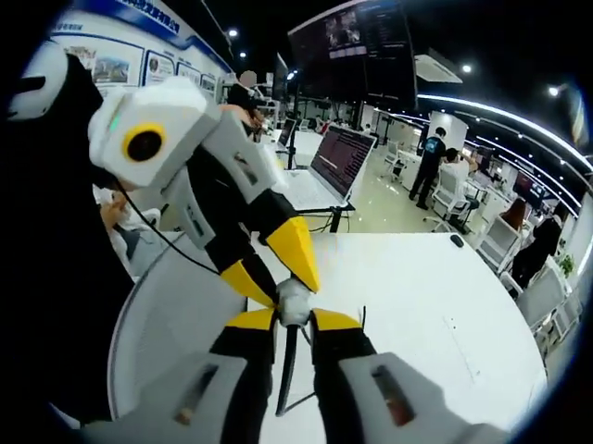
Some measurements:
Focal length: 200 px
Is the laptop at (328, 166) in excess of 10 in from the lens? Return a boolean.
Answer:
True
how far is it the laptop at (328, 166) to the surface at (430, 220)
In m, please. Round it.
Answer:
2.85 m
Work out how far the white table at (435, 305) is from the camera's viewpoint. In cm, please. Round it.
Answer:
46 cm
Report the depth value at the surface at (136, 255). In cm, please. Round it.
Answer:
61 cm
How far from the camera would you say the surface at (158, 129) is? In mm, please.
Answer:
78 mm
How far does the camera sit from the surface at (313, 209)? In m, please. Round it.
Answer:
0.60 m
